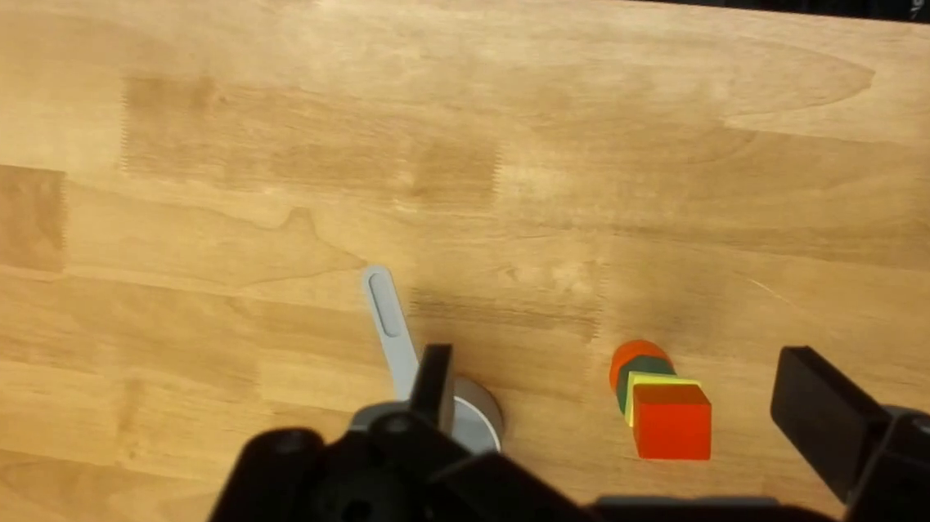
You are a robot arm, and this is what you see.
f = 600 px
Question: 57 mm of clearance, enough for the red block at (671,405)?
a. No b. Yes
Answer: b. Yes

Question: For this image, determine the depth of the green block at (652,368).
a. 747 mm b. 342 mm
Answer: b. 342 mm

